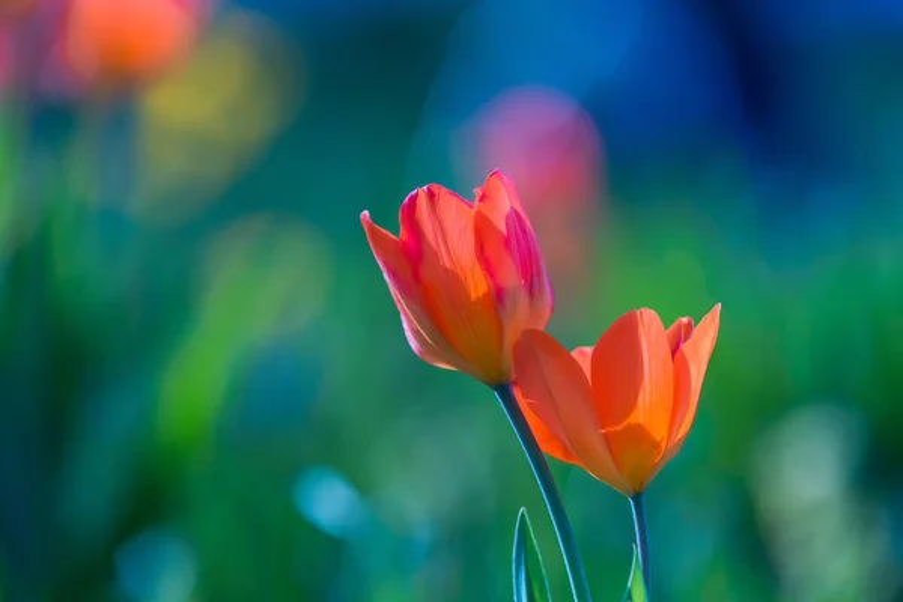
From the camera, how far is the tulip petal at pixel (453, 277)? 42.9 cm
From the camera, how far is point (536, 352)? 41.2 cm
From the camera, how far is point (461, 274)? 43.1 cm
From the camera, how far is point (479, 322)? 43.4 cm
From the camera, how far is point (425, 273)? 42.7 cm
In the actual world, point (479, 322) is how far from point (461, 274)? 1.5 cm
